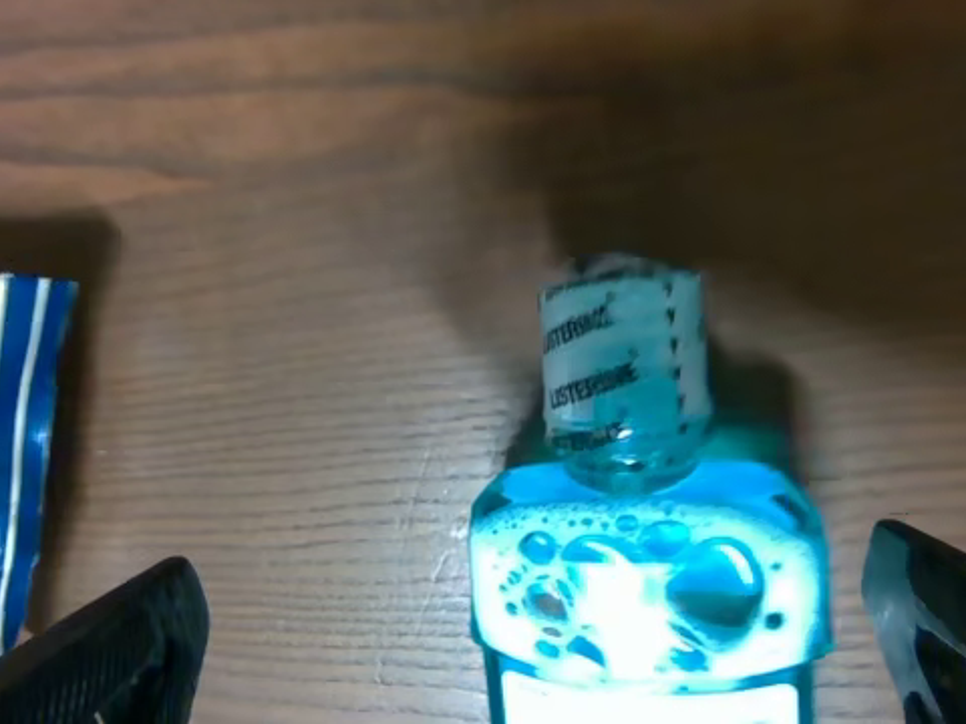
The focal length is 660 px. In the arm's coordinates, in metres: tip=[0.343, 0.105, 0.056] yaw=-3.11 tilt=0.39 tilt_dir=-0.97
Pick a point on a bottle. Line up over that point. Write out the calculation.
Bottle: pixel (651, 550)
Going straight down, the gripper lands at: (542, 537)
Offset right in the image ≈ 0.019 m
Offset up in the image ≈ -0.001 m
Image right, in the arm's axes = (cos(yaw), sin(yaw)) = (cos(-3.11), sin(-3.11)) = (-1.000, -0.032)
Image up, in the arm's axes = (-sin(yaw), cos(yaw)) = (0.032, -1.000)
Move = offset right · image right + offset up · image up = 0.019 · (-1.000, -0.032) + (-0.001) · (0.032, -1.000) = (-0.019, 0.000) m
Goal = tip + move = (0.343, 0.105) + (-0.019, 0.000) = (0.324, 0.105) m
Length of the move = √((-0.019)² + 0.000²) = 0.019 m
Lined up to begin with (within 0.02 m)? 0.019 < 0.02, so yes
